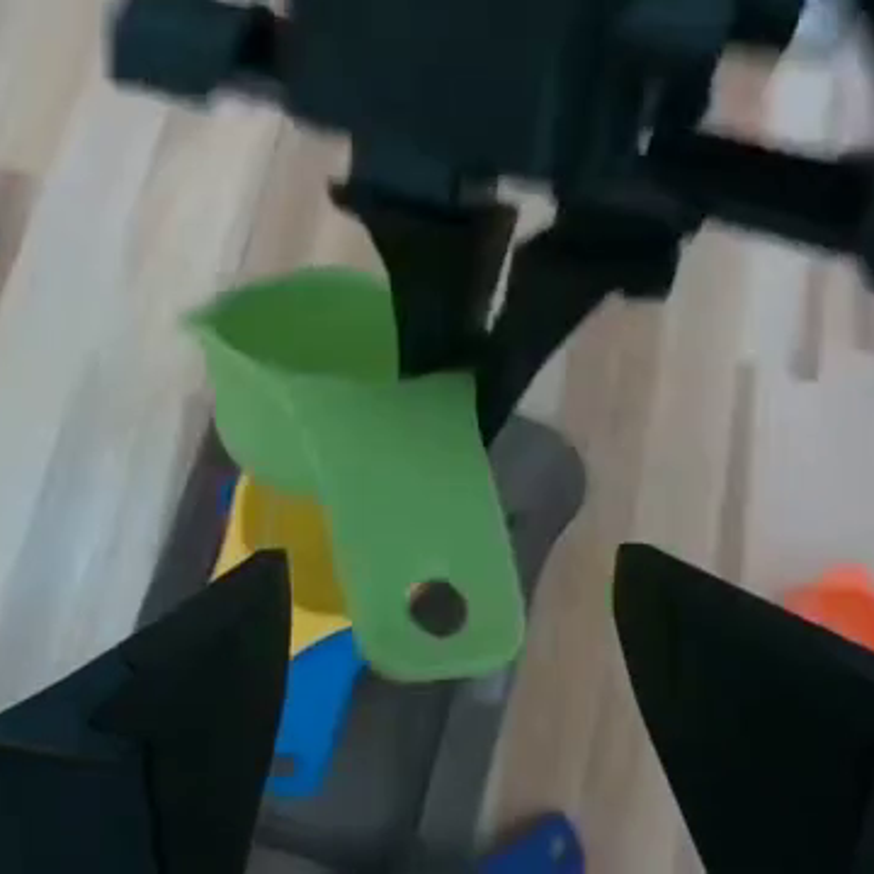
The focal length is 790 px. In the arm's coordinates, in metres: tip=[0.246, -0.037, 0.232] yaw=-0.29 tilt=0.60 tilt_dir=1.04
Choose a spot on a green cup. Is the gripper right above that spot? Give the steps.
Green cup: pixel (353, 496)
Where the gripper would land: (417, 591)
Gap right in the image ≈ -0.010 m
Gap up in the image ≈ 0.017 m
Image right, in the arm's axes = (cos(yaw), sin(yaw)) = (cos(-0.29), sin(-0.29)) = (0.958, -0.286)
Image up, in the arm's axes = (-sin(yaw), cos(yaw)) = (0.286, 0.958)
Move = gap right · image right + gap up · image up = -0.010 · (0.958, -0.286) + 0.017 · (0.286, 0.958) = (-0.005, 0.019) m
Goal = tip + move = (0.246, -0.037) + (-0.005, 0.019) = (0.241, -0.018) m
Length of the move = √((-0.005)² + 0.019²) = 0.01965 m
Lined up (within 0.02 m)? 0.01965 < 0.02, so yes
